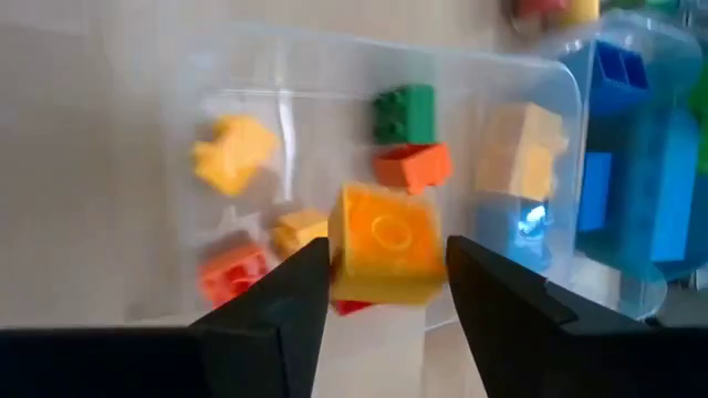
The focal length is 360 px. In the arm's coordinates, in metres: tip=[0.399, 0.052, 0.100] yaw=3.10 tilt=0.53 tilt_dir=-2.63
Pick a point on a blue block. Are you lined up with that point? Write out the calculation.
Blue block: pixel (599, 159)
Spot straight below the gripper: (386, 260)
Offset right in the picture ≈ 0.253 m
Offset up in the picture ≈ 0.035 m
Picture right, in the arm's axes = (cos(yaw), sin(yaw)) = (cos(3.10), sin(3.10)) = (-0.999, 0.042)
Picture up, in the arm's axes = (-sin(yaw), cos(yaw)) = (-0.042, -0.999)
Move = offset right · picture right + offset up · picture up = 0.253 · (-0.999, 0.042) + 0.035 · (-0.042, -0.999) = (-0.254, -0.024) m
Goal = tip + move = (0.399, 0.052) + (-0.254, -0.024) = (0.145, 0.028) m
Distance to move = √((-0.254)² + (-0.024)²) = 0.255 m
Lined up (within 0.02 m)? 0.255 ≥ 0.02, so no
